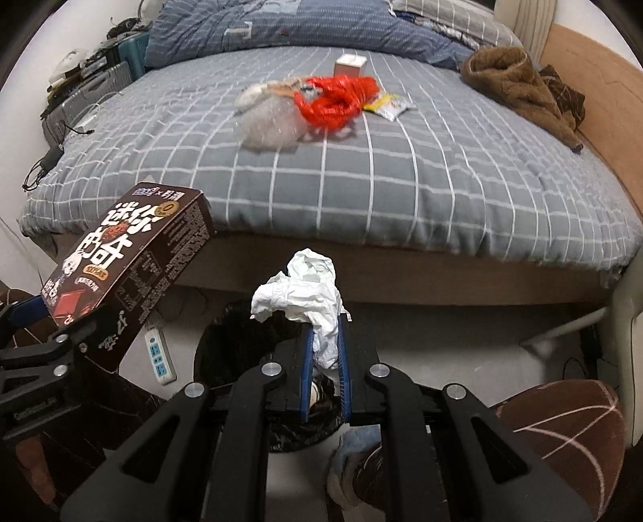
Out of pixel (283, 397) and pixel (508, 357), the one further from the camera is pixel (508, 357).
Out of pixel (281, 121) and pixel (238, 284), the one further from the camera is pixel (238, 284).
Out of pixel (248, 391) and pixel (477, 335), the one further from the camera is pixel (477, 335).
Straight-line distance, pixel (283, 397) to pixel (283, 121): 24.7 centimeters.
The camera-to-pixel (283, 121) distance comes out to 22.5 centimeters.
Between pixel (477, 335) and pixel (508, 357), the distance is 15.2 centimeters.
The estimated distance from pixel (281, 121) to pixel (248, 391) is 24.7 centimeters.
